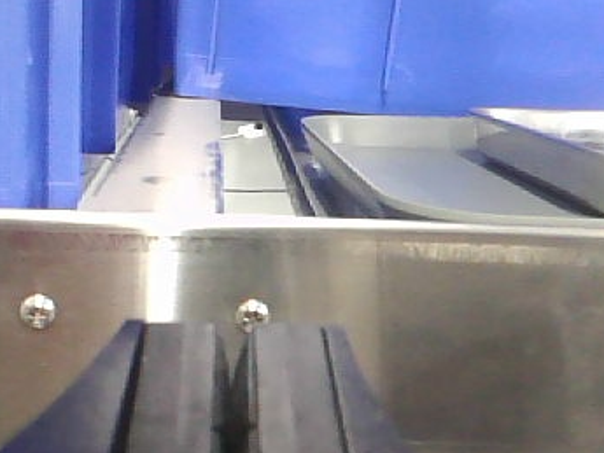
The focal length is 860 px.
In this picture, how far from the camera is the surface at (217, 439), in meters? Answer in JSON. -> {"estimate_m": 0.091}
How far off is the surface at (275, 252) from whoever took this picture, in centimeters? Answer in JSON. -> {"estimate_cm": 23.1}
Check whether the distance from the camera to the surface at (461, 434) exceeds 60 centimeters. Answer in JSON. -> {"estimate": false}
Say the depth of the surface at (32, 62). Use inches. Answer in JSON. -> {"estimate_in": 8.2}
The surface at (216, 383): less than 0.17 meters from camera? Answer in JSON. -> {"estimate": true}
